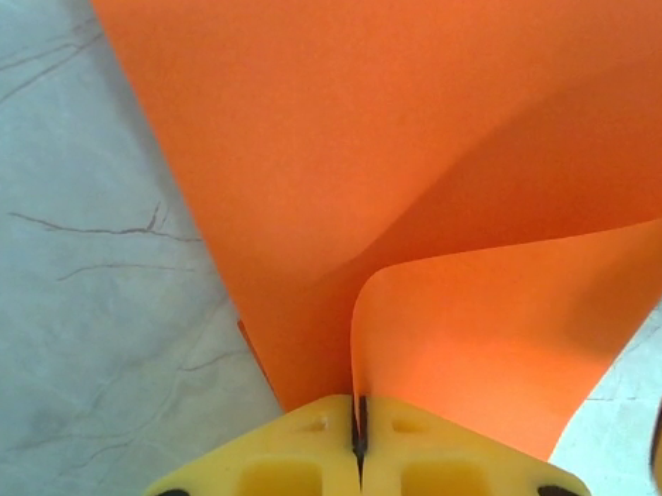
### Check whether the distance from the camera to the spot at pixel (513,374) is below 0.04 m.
No

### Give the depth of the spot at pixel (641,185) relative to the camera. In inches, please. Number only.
4.0

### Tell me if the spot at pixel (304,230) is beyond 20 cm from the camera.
No

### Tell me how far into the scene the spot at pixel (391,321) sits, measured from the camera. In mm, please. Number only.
91

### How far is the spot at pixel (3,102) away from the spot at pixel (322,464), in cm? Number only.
5.9

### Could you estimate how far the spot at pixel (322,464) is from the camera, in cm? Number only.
7.1

